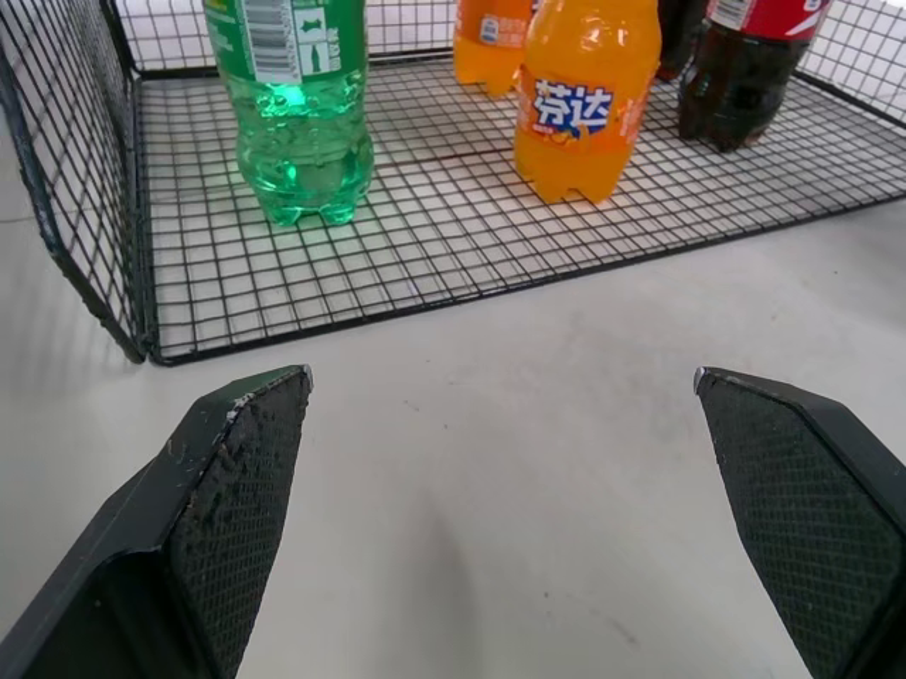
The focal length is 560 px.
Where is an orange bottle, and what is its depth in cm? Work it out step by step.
Location: (592, 50)
Endpoints: (520, 94), (644, 104)
Apparent span = √((644 − 520)² + (104 − 94)²) = 124 px
Actual span ≈ 5.8 cm
Depth = focal length × actual span ÷ apparent span = 560 × 5.8 ÷ 124 = 26.2 cm
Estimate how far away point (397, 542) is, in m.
0.149
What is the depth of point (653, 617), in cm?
13.8
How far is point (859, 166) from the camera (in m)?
0.333
